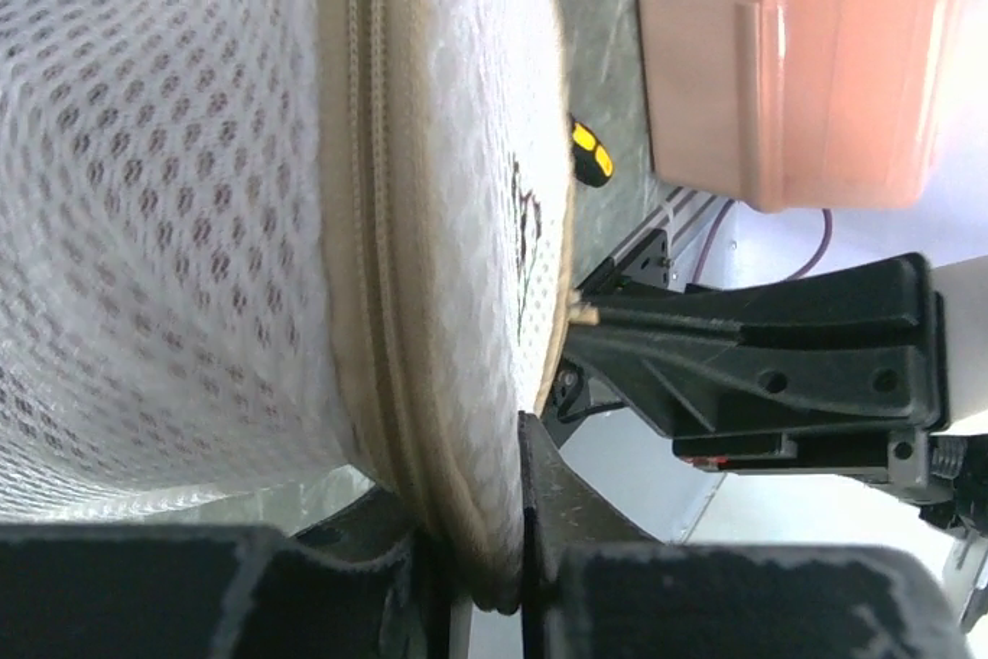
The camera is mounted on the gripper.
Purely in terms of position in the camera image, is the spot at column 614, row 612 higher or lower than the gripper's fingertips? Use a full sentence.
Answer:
The spot at column 614, row 612 is lower in the camera image.
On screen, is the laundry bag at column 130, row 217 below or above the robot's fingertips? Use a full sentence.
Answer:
The laundry bag at column 130, row 217 appears above the robot's fingertips in the photo.
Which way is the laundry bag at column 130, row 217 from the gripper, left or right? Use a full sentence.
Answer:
With the gripper as reference, the laundry bag at column 130, row 217 sits to the left.
